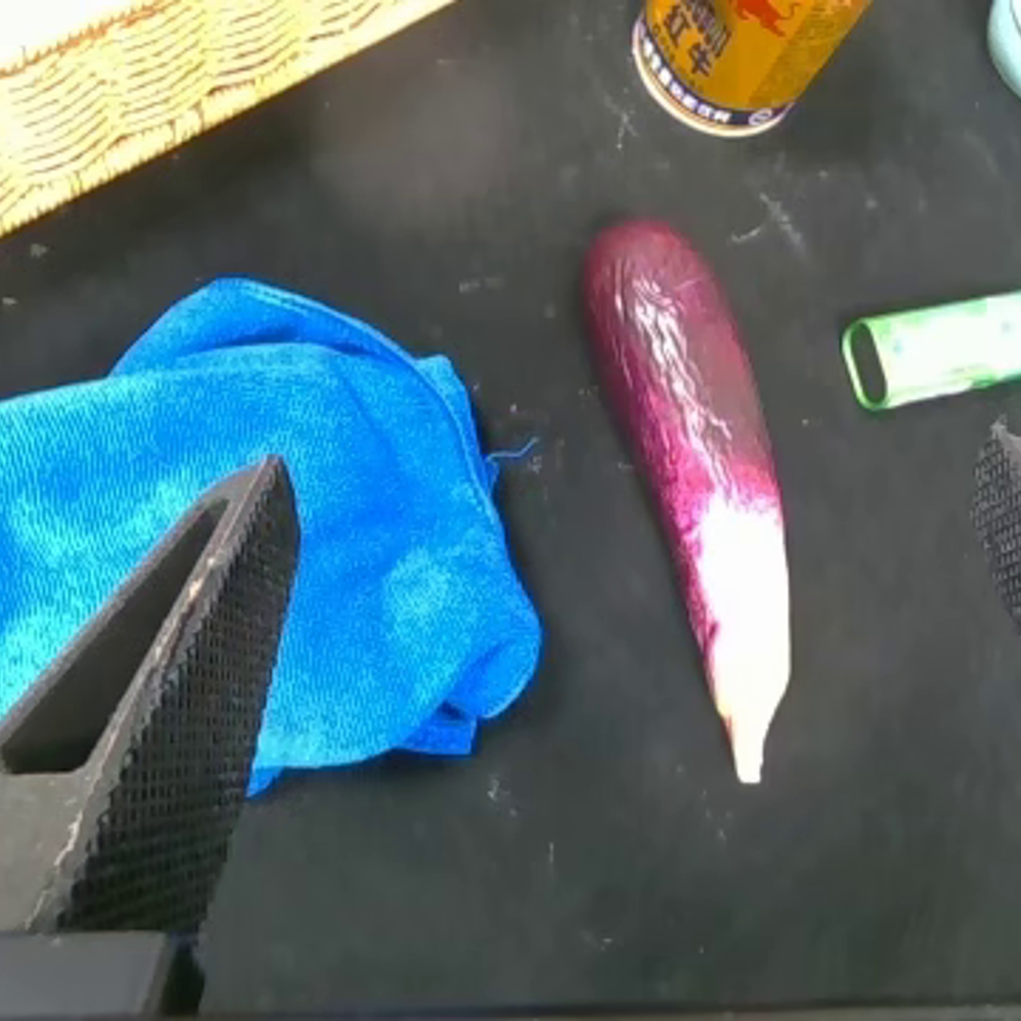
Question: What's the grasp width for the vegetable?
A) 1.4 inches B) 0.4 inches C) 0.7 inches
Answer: A

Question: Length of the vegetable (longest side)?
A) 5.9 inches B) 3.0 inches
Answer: A

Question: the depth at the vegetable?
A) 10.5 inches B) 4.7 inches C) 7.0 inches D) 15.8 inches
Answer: A

